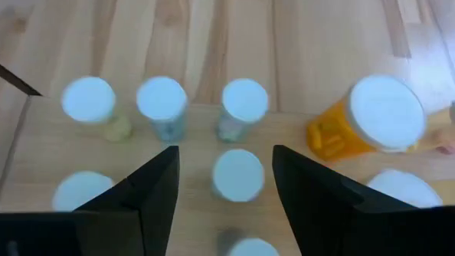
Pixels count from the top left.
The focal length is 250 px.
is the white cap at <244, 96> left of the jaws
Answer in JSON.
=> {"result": false}
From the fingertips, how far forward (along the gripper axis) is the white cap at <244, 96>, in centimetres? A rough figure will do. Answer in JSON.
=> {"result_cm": 4}
